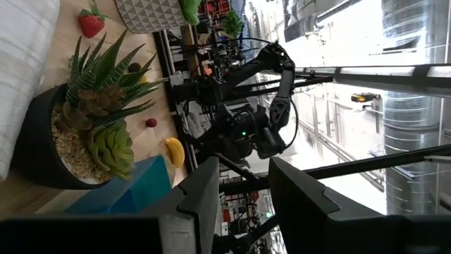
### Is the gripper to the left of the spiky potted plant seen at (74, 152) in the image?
no

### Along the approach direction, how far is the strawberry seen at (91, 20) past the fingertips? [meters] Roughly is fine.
about 0.27 m

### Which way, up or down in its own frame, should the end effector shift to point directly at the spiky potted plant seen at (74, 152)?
down

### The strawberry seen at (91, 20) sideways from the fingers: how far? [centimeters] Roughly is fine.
left 21 cm

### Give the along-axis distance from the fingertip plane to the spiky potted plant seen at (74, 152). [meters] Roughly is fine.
about 0.08 m

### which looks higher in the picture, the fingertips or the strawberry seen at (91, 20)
the strawberry seen at (91, 20)

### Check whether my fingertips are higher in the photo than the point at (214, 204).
yes

